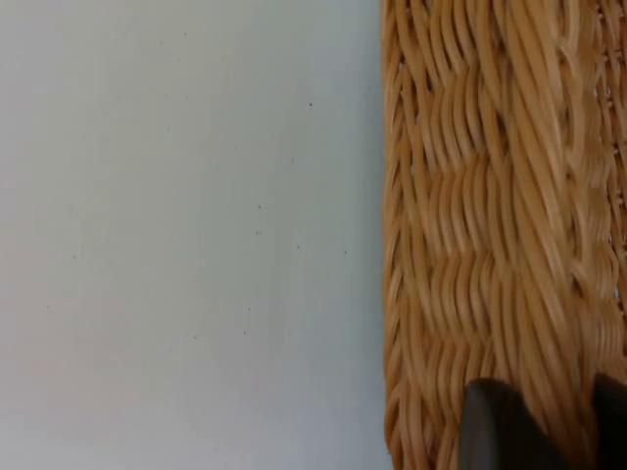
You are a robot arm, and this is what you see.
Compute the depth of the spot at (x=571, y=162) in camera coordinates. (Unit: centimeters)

approx. 11.8 centimeters

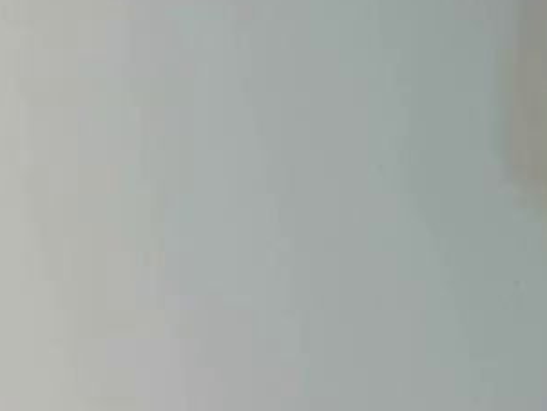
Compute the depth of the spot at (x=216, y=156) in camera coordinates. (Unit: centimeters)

approx. 56.0 centimeters

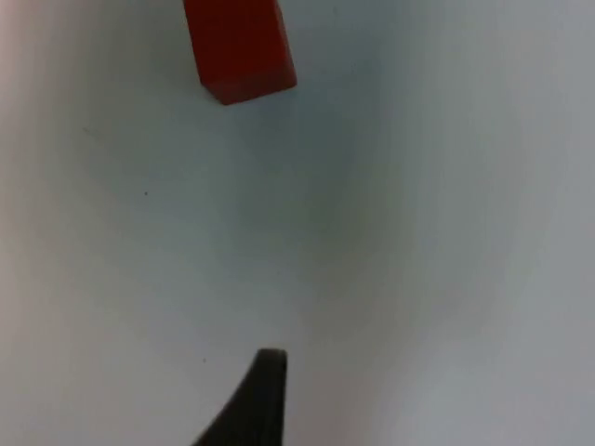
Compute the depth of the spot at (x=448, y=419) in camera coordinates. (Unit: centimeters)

approx. 33.8 centimeters

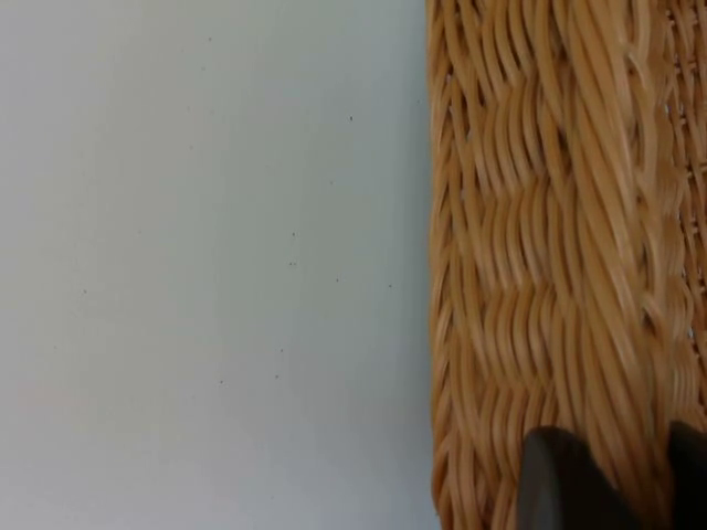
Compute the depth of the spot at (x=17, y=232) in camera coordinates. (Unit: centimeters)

approx. 20.3 centimeters

